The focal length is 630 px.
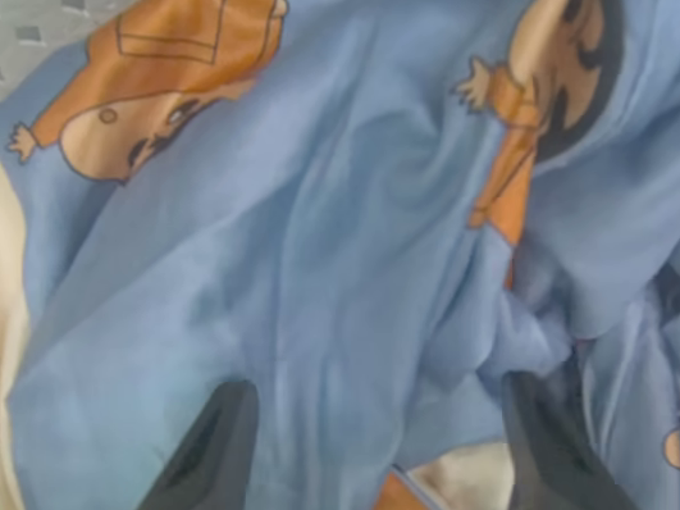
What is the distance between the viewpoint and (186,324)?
0.107 meters

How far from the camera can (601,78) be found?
98mm

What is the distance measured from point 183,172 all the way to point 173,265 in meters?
0.018

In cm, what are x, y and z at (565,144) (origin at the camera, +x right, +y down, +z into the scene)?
(3.6, -1.8, 10.0)

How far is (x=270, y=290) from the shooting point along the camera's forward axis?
0.109 meters

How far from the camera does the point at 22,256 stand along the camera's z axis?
0.442 feet

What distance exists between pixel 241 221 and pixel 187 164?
0.052ft

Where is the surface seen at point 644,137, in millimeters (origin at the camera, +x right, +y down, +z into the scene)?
(52, -20, 106)

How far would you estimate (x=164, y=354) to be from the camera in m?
0.106

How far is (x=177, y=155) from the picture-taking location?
0.119 metres

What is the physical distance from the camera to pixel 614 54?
9.6cm

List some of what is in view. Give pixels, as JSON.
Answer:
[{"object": "clothes", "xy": [343, 212]}]

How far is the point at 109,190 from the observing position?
0.133 metres
